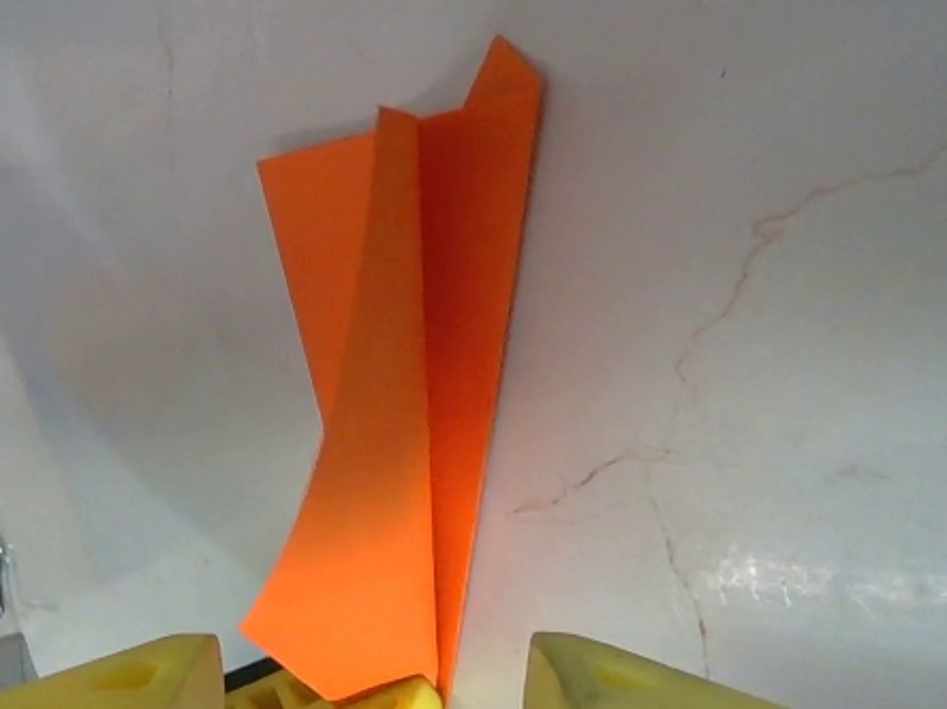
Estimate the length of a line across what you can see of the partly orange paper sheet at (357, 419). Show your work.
Real span ≈ 13.0 cm
Endpoints: (318, 690), (403, 113)
Span in pixels = sqrt((403 - 318)^2 + (690 - 113)^2) = 583 px
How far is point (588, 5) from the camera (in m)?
0.14
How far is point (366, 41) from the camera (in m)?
0.17
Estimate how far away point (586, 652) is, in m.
0.09
